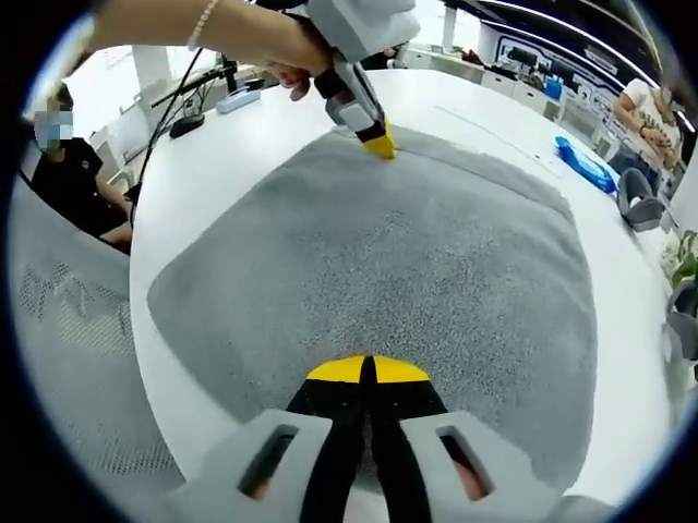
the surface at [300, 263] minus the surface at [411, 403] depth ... 91 mm
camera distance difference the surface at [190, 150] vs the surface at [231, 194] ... 88 mm
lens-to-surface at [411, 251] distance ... 164 mm
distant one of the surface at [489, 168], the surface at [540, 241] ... The surface at [489, 168]
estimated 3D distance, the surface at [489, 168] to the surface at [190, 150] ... 477 mm
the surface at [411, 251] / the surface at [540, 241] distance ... 139 mm
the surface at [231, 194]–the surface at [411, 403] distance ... 239 mm
